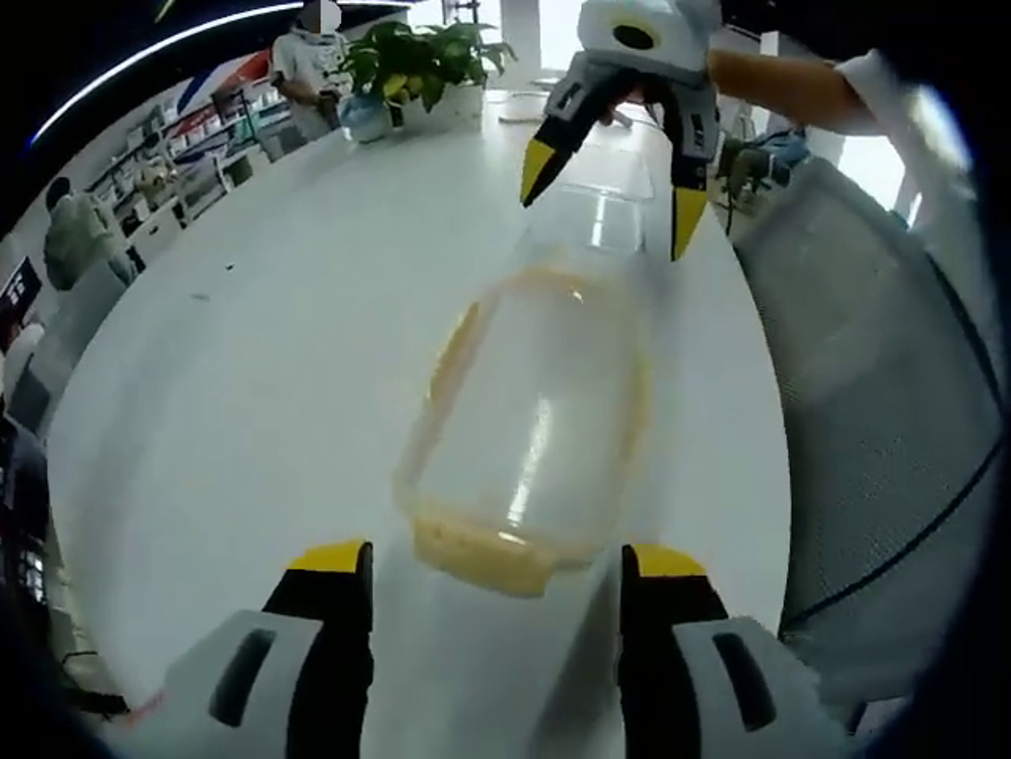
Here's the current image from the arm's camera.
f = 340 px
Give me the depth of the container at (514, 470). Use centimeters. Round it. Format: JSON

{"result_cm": 17}

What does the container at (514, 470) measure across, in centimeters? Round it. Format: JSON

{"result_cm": 13}

